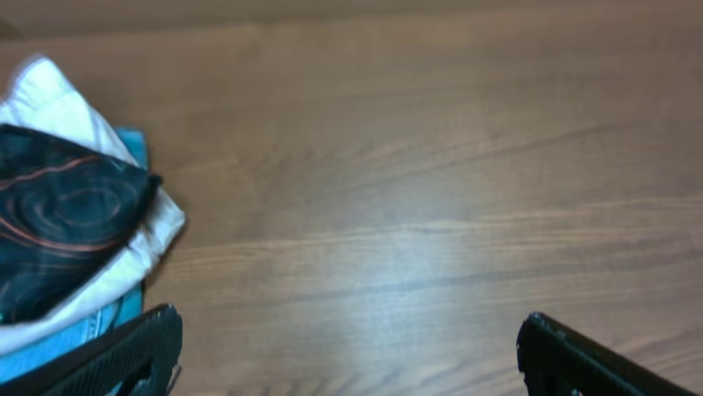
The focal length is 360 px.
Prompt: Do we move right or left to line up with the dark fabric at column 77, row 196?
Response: left

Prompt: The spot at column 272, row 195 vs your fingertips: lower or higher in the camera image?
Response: higher

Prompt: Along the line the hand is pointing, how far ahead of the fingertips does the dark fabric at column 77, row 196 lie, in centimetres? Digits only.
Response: 22.4

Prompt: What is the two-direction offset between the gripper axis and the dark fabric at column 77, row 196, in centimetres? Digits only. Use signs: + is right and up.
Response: [-25.6, -7.0]

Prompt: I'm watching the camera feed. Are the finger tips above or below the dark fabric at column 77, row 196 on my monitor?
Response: below

